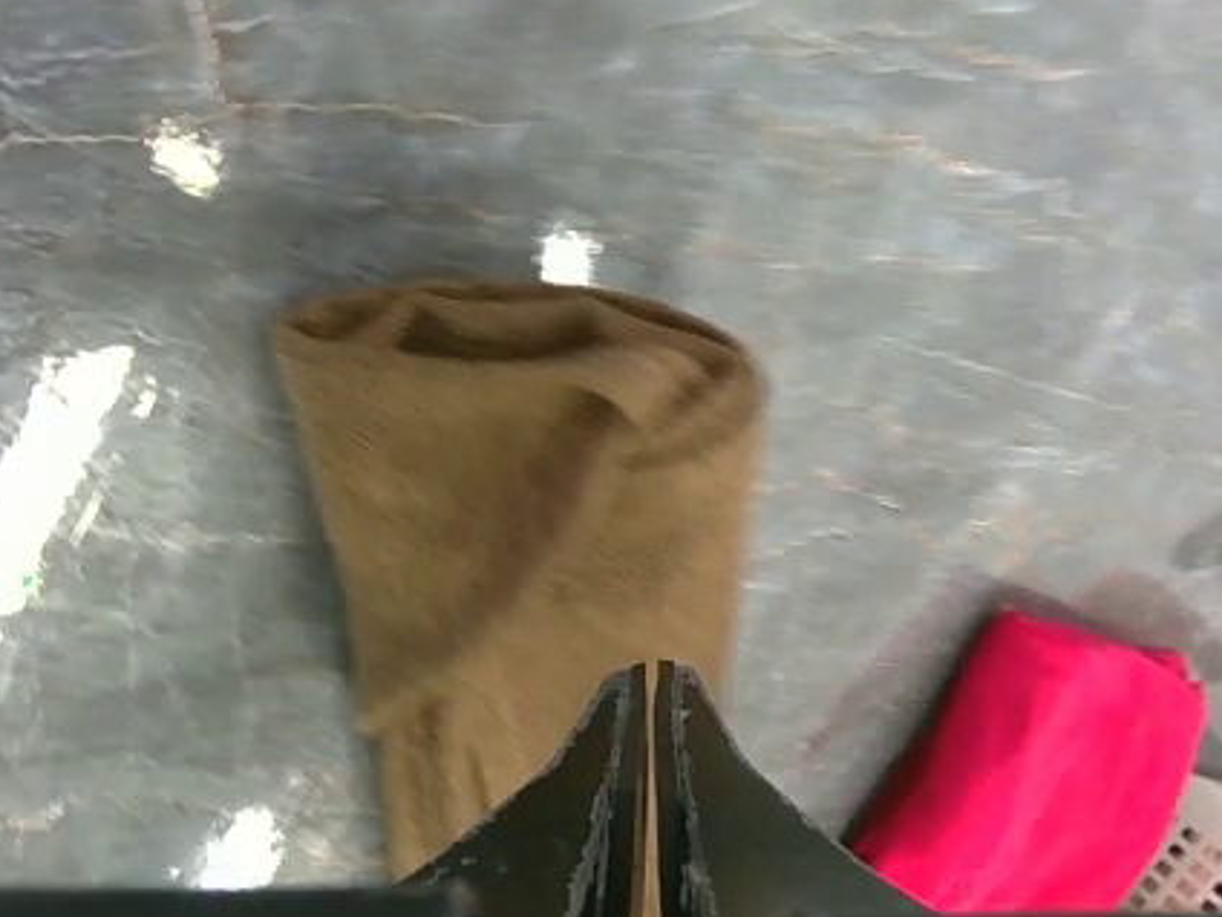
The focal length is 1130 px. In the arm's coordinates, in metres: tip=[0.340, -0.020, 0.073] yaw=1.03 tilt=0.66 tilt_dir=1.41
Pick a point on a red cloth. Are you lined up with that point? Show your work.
Red cloth: pixel (1033, 803)
Spot straight below the gripper: (496, 535)
Offset right in the image: about 0.189 m
Offset up in the image: about -0.200 m
Image right, in the arm's axes = (cos(yaw), sin(yaw)) = (cos(1.03), sin(1.03)) = (0.515, 0.857)
Image up, in the arm's axes = (-sin(yaw), cos(yaw)) = (-0.857, 0.515)
Move = offset right * image right + offset up * image up = 0.189 * (0.515, 0.857) + (-0.200) * (-0.857, 0.515) = (0.269, 0.059) m
Target = tip + move = (0.340, -0.020) + (0.269, 0.059) = (0.609, 0.039) m
Distance to move = sqrt(0.269^2 + 0.059^2) = 0.275 m
Lined up (within 0.02 m)? 0.275 >= 0.02, so no
